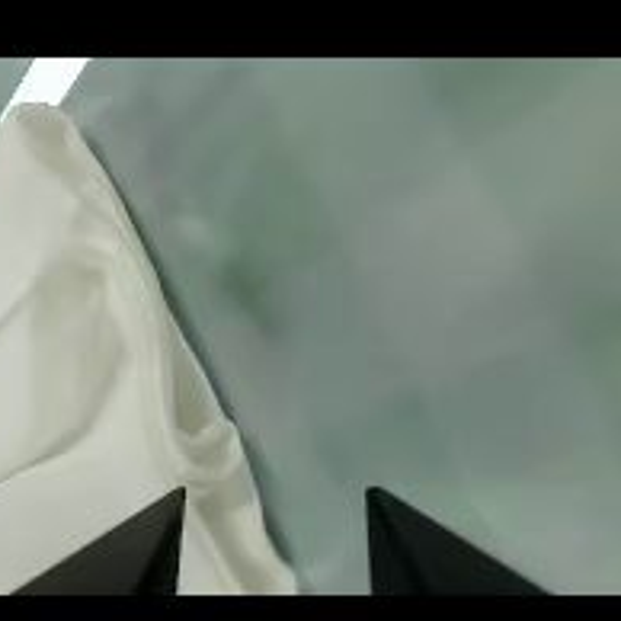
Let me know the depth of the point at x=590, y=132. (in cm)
Depth: 15.8 centimetres.

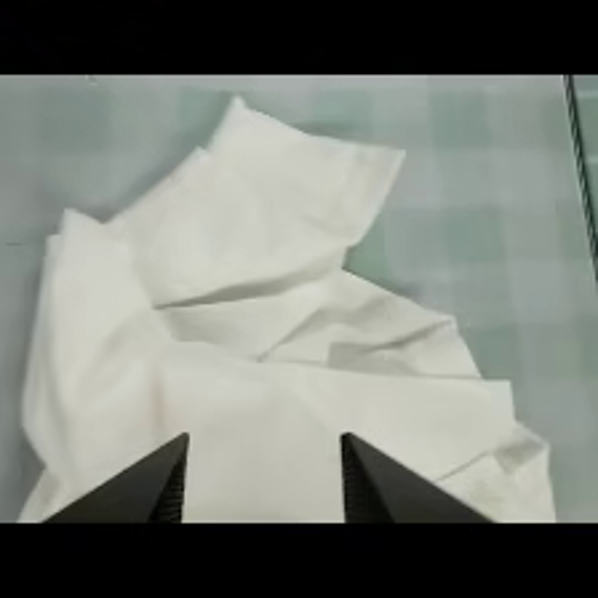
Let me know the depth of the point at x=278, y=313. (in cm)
Depth: 36.1 centimetres.

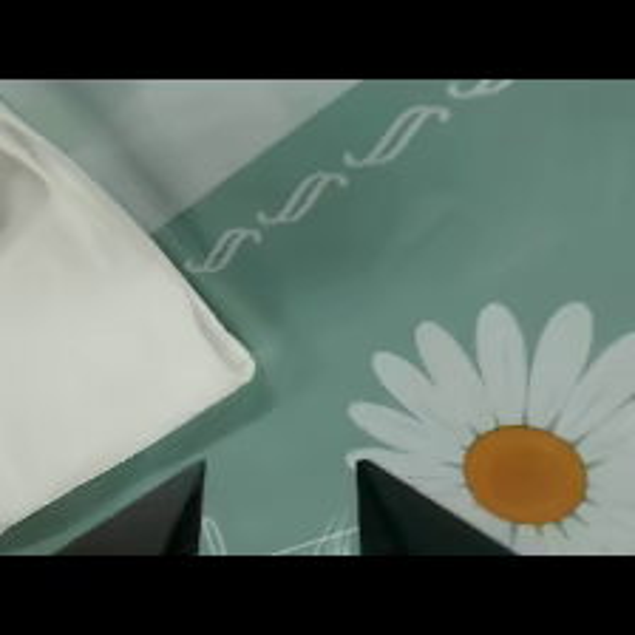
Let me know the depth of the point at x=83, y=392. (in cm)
Depth: 29.8 centimetres.

